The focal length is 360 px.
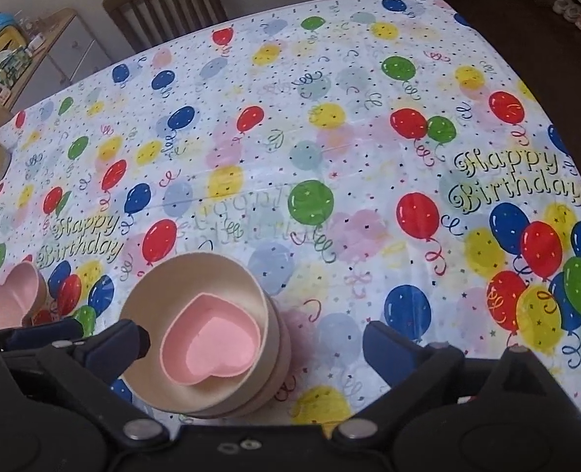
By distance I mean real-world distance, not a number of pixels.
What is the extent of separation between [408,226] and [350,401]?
0.158m

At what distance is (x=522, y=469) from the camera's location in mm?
41

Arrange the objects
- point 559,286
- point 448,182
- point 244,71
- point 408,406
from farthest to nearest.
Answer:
point 244,71, point 448,182, point 559,286, point 408,406

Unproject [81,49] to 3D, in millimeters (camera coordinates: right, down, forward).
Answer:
(-735, -681, 1032)

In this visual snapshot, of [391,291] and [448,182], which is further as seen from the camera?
[448,182]

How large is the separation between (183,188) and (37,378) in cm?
35.3

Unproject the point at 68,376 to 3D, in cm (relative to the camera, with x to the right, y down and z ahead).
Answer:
(-4.9, 3.2, 6.6)

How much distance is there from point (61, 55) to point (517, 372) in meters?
1.336

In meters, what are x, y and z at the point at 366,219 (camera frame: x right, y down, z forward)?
(0.070, -0.015, 0.331)

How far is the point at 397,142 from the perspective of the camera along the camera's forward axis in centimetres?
36.2

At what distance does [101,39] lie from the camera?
1145 millimetres

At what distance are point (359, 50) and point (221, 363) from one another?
433 millimetres

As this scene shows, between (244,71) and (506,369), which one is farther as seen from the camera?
(244,71)

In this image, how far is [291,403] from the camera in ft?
0.881

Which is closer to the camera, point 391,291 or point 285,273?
point 391,291

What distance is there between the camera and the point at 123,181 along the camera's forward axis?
0.438 metres

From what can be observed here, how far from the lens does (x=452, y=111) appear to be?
0.368m

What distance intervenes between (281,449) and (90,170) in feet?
1.733

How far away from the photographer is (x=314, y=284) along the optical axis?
315 millimetres

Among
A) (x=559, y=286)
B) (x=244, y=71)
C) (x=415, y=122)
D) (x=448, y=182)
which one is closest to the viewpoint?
(x=559, y=286)

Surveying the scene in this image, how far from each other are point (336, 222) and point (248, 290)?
4.83 inches

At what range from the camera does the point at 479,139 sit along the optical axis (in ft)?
1.123

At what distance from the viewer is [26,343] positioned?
174 millimetres
